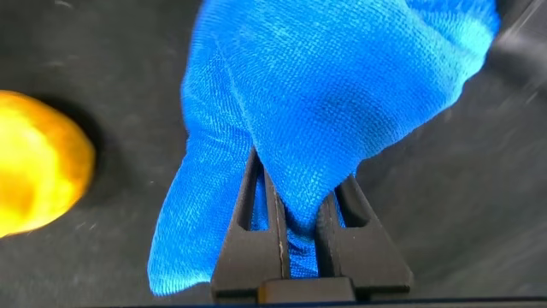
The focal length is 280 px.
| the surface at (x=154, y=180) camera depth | 17 centimetres |
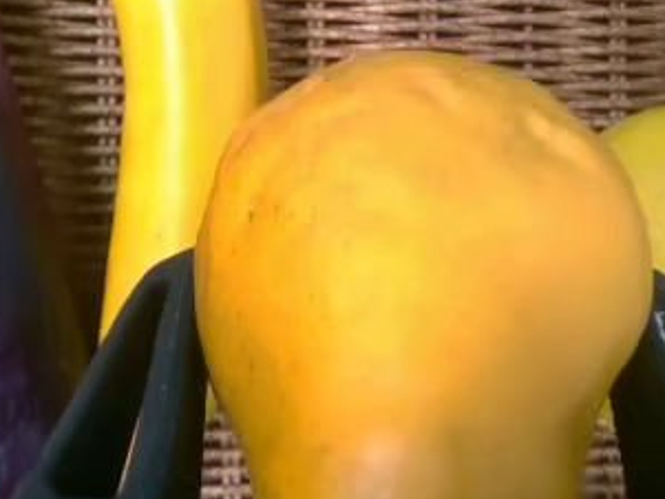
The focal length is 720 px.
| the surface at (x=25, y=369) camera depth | 14 centimetres |
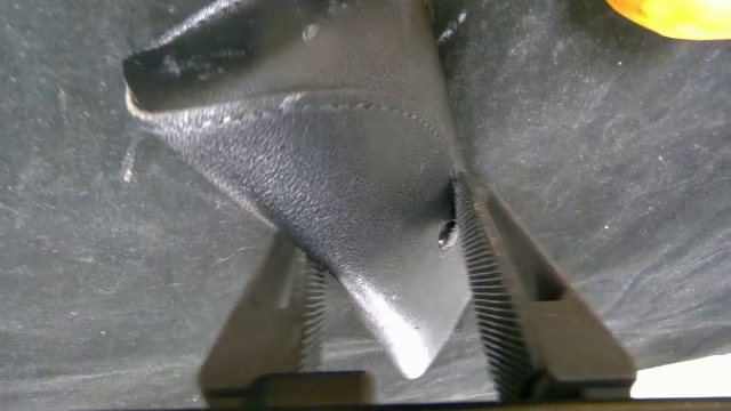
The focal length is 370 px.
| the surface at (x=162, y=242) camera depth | 13 centimetres |
